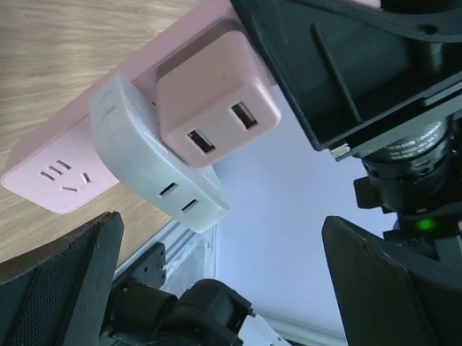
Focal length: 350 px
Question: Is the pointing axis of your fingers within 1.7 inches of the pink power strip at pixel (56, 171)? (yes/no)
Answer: no

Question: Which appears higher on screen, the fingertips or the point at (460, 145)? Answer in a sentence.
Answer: The point at (460, 145) is higher in the picture.

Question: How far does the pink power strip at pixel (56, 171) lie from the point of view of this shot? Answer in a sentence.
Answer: The depth is 7.1 inches.

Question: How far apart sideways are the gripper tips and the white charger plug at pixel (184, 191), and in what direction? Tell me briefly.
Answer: 0.5 inches to the left, more or less.

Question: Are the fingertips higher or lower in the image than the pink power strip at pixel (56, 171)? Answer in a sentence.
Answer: In the image, the fingertips appear lower than the pink power strip at pixel (56, 171).

